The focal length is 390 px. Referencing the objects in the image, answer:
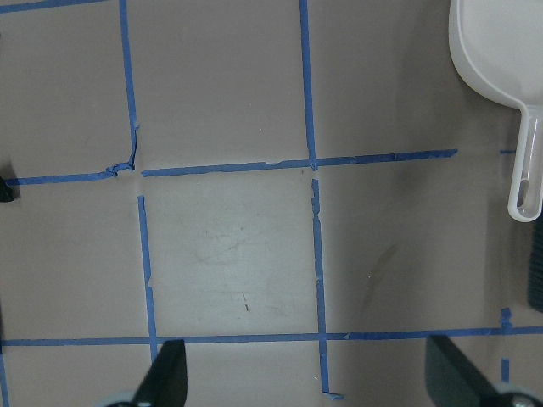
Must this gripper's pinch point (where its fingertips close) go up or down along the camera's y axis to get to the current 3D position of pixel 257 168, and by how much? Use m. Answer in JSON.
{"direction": "up", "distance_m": 0.107}

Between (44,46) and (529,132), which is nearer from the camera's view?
(529,132)

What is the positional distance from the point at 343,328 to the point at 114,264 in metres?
0.333

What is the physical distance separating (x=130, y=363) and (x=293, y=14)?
0.533m

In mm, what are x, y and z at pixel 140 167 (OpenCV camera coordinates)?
(-184, -52, 543)

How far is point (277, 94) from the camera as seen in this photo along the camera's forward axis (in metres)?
0.517

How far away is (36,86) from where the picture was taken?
21.49 inches

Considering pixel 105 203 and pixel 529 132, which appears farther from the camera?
pixel 105 203

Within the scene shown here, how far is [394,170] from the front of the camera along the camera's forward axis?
51.3 centimetres

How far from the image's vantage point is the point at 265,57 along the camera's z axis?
0.514 m

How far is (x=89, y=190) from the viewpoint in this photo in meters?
0.552

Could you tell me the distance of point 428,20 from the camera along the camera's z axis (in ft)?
1.617

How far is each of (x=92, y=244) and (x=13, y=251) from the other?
0.122 meters

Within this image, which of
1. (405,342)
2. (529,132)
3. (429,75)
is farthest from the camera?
(405,342)

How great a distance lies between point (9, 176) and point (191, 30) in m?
0.331

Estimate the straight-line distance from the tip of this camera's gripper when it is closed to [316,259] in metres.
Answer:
0.376

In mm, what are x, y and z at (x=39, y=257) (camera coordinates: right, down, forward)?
(-339, 76, 568)

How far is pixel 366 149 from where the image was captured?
20.23 inches

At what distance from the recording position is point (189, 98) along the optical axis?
528mm

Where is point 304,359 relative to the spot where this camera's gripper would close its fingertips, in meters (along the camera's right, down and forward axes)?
(0.030, 0.158, 0.387)

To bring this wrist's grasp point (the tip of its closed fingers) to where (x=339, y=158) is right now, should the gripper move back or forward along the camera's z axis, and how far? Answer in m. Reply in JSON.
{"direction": "forward", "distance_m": 0.358}

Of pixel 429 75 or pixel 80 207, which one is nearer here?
pixel 429 75

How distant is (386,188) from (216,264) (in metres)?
0.251

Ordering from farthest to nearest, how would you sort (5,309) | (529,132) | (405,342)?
(5,309)
(405,342)
(529,132)

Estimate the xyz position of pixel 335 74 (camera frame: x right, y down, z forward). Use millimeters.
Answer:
(80, -169, 508)

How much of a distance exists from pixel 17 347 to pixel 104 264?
0.634ft

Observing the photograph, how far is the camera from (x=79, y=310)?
22.45 inches
